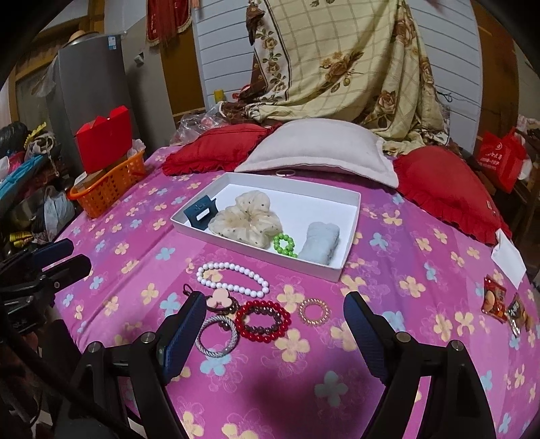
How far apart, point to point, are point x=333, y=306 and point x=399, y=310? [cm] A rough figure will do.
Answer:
10 cm
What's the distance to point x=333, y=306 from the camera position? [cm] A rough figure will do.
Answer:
26 cm
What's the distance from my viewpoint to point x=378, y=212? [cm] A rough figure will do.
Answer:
40 cm
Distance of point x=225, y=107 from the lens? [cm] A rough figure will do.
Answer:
94 cm
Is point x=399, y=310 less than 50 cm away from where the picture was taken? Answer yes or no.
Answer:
Yes
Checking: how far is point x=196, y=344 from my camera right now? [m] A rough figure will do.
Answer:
0.23 m
